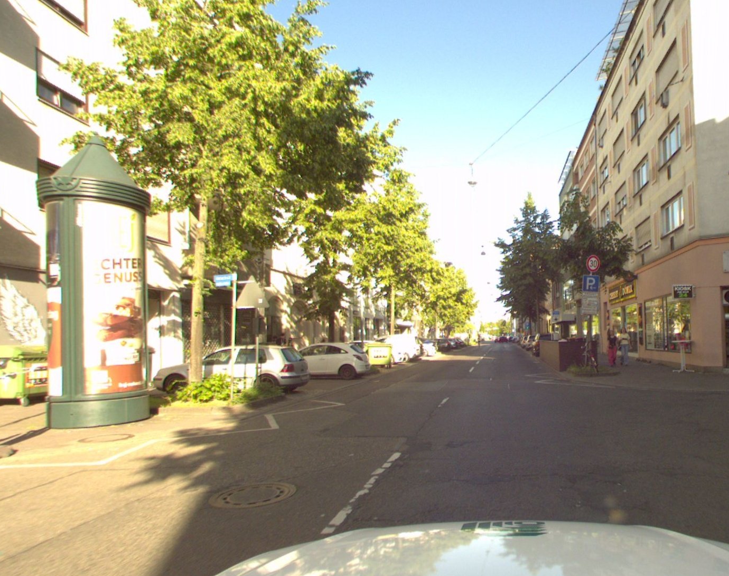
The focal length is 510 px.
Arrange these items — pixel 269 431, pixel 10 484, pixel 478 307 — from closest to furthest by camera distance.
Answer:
pixel 10 484, pixel 269 431, pixel 478 307

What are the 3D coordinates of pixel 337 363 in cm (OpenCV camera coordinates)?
(-83, 290, 2055)

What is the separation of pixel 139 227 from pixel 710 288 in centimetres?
1594

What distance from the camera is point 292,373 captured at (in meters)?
15.1

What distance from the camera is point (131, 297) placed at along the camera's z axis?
1115cm

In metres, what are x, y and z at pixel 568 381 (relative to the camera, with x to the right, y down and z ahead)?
(7.15, 3.22, 16.70)

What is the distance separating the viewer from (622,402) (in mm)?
10453

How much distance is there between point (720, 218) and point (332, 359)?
48.9ft

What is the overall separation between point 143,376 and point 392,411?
15.8 ft

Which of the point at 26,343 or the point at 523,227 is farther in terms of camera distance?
the point at 523,227

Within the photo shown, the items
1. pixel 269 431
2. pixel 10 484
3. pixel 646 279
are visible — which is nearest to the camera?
pixel 10 484

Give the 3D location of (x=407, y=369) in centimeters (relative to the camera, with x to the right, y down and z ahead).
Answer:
(245, 436, 2766)

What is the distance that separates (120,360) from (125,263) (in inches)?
69.8

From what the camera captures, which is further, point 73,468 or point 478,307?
point 478,307

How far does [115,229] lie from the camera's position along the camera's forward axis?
1102 centimetres

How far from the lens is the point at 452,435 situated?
7801 millimetres

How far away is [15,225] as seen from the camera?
16.1m

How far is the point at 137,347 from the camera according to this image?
11.1m

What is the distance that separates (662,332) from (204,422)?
17.4 meters

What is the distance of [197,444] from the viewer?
28.4 ft

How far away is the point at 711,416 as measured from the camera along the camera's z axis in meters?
7.96

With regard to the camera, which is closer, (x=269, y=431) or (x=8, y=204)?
(x=269, y=431)

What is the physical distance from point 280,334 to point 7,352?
1721cm
